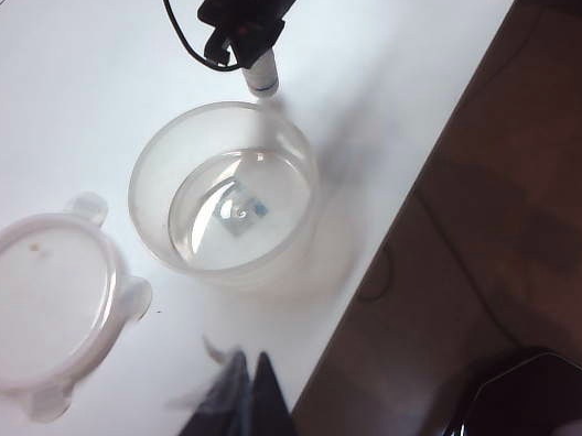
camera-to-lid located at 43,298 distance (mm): 456
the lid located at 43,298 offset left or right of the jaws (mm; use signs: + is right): -227
